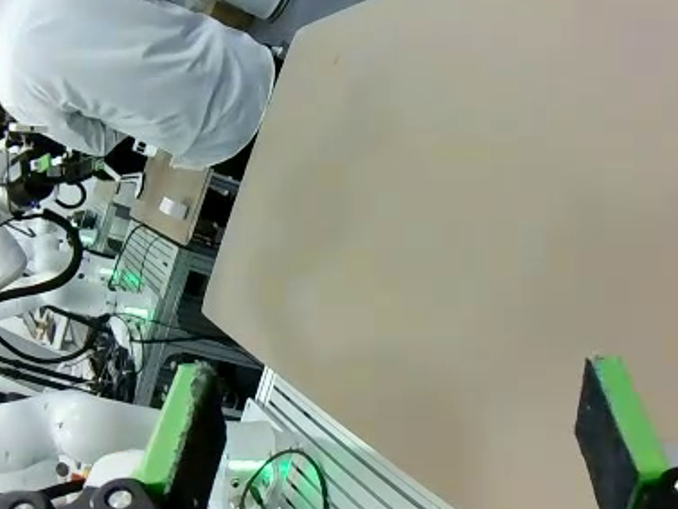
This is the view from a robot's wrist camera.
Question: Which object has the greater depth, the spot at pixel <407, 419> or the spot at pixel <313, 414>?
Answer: The spot at pixel <313, 414>.

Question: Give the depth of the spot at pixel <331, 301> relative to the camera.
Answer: 32.7 in.

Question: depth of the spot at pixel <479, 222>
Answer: 24.6 in.

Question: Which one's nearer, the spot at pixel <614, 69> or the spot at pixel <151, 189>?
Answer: The spot at pixel <614, 69>.

